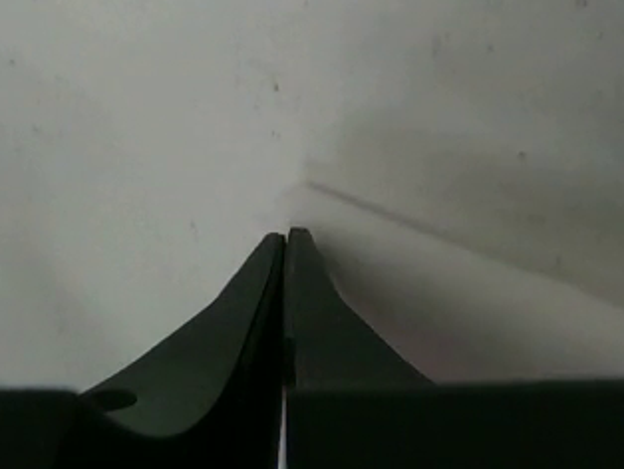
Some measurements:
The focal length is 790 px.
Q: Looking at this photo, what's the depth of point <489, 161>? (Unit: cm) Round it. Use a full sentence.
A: Point <489, 161> lies at roughly 13 cm from the camera.
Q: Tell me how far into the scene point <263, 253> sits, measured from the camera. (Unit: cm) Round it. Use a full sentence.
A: Point <263, 253> is at a depth of 13 cm.
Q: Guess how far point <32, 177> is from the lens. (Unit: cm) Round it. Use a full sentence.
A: The distance between the lens and point <32, 177> is 26 cm.
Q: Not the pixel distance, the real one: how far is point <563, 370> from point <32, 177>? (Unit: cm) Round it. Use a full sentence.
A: The segment joining point <563, 370> and point <32, 177> has a length of 19 cm.
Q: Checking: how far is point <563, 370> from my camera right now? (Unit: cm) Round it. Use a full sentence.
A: Measured from the camera, point <563, 370> is 13 cm away.
